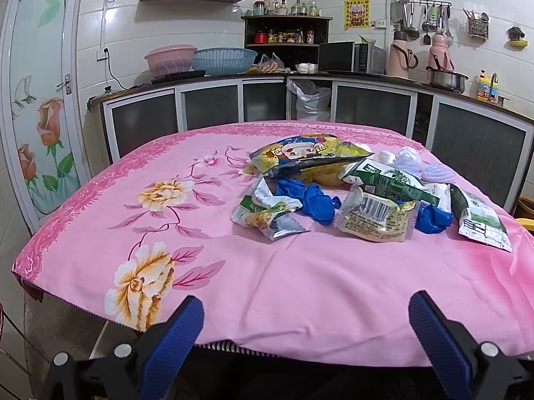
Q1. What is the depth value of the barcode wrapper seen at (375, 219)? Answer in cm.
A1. 24.5 centimetres.

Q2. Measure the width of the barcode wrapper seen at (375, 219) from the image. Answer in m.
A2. 0.046 metres.

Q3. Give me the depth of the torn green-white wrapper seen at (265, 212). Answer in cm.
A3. 24.3 centimetres.

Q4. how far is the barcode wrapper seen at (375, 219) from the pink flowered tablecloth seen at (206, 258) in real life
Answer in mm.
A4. 165 millimetres.

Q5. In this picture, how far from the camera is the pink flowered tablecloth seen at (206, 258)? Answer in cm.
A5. 22.2 centimetres.

